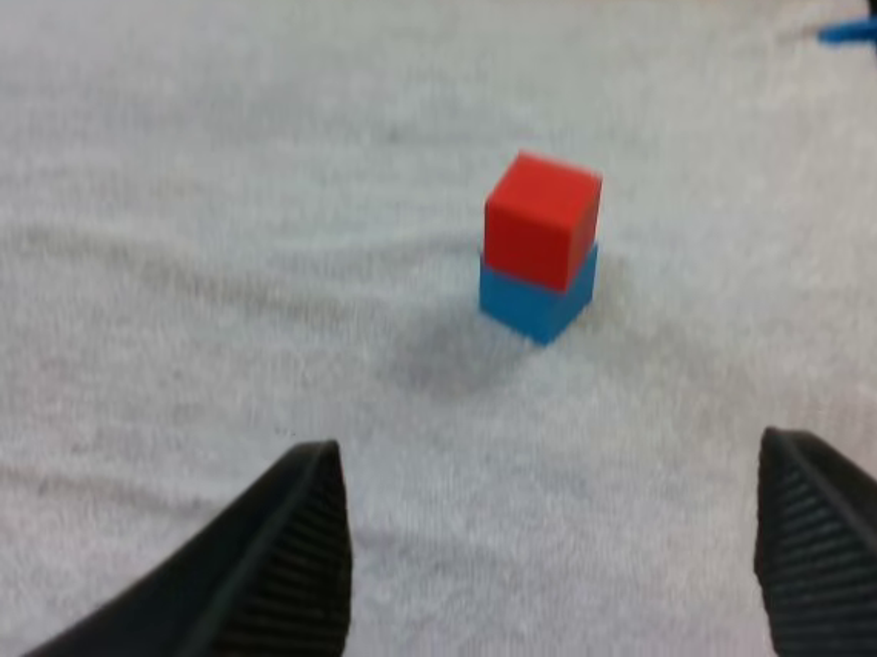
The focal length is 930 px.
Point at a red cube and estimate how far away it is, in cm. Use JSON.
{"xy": [540, 219], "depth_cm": 39.1}
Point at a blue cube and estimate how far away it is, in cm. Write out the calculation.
Position in the image: (534, 299)
Edge pixels: (480, 307), (591, 290)
Apparent size = sqrt((591 - 480)^2 + (307 - 290)^2) = 112 px
Actual size ≈ 5.4 cm
Distance from the camera = focal length * actual size / apparent size = 930 * 5.4 / 112 = 44.8 cm
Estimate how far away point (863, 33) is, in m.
0.637
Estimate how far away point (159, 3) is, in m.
0.665
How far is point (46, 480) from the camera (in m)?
0.388
